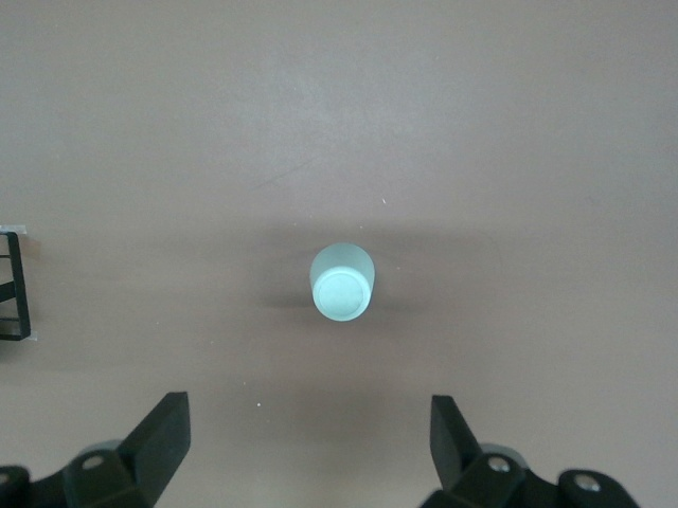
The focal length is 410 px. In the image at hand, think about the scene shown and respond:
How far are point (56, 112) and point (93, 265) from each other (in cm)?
17.4

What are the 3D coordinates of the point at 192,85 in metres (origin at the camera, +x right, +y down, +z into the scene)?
(-0.162, -0.185, 0.441)

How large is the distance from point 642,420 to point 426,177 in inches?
16.60

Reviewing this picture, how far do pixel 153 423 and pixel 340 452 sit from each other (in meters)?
0.461

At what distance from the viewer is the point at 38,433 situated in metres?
0.532

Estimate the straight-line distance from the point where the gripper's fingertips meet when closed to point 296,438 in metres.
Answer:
0.410

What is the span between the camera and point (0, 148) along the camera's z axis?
457mm

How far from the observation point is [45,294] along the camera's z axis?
492mm

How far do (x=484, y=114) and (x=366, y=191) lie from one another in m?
0.153

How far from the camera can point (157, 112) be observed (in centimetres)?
44.7

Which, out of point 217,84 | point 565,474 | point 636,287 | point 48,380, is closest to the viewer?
point 565,474

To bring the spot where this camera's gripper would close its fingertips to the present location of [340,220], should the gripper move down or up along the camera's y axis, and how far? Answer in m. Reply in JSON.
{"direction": "up", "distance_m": 0.100}

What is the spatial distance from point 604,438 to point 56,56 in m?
0.794

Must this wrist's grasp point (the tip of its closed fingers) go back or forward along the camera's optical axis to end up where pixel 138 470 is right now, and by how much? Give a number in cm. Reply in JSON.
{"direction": "back", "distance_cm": 5.0}

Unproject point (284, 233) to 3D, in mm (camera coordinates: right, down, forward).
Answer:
(-66, -26, 474)

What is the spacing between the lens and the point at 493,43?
429 millimetres

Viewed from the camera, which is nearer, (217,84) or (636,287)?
(217,84)

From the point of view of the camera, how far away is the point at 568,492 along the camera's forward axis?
94 mm

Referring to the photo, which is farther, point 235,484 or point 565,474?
point 235,484

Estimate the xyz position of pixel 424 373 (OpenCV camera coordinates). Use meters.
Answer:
(0.103, 0.146, 0.509)

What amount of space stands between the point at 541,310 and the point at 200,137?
0.445 metres

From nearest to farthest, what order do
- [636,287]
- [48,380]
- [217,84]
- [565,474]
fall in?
1. [565,474]
2. [217,84]
3. [636,287]
4. [48,380]

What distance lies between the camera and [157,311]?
49.5 centimetres

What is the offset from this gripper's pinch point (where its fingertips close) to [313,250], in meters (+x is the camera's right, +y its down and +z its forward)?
(-0.022, -0.066, 0.314)

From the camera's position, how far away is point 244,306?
493mm

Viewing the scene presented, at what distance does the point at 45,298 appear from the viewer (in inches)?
19.42

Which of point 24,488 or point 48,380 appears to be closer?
point 24,488
